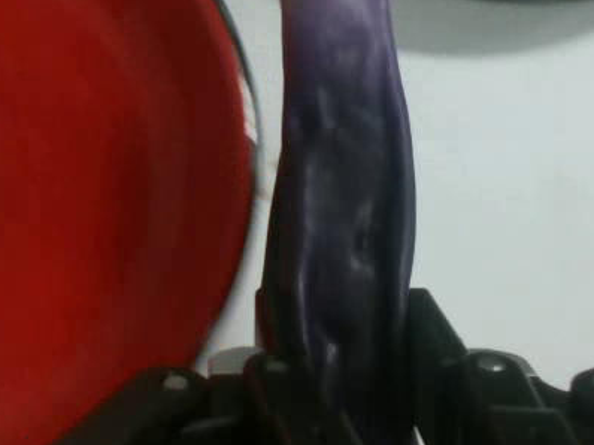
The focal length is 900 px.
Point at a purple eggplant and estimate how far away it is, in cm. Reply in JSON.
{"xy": [333, 296], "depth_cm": 16.4}
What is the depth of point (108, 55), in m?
0.32
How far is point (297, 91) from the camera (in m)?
0.17
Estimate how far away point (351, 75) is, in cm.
17.1
